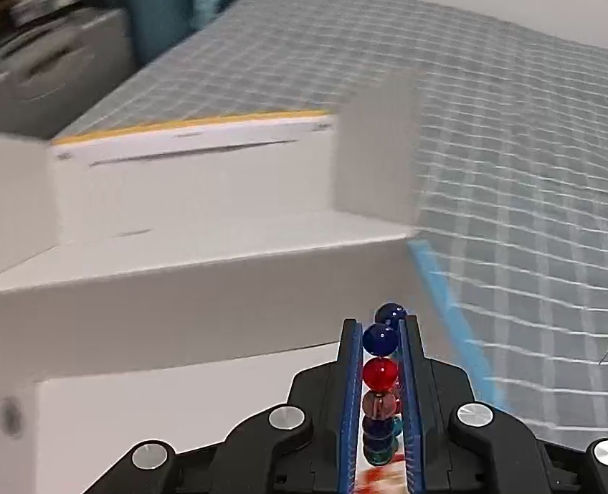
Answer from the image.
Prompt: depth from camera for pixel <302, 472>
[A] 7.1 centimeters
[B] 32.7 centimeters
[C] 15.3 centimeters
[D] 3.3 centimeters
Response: A

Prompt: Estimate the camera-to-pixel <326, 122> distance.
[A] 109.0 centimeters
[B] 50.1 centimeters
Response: B

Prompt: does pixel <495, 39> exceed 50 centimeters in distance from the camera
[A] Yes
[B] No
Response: A

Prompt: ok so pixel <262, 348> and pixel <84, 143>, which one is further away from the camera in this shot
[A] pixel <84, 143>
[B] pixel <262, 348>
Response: A

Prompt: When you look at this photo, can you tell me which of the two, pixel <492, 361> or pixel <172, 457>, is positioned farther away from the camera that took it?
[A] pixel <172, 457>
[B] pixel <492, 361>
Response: B

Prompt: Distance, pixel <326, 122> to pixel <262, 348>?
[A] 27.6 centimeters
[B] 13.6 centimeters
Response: A

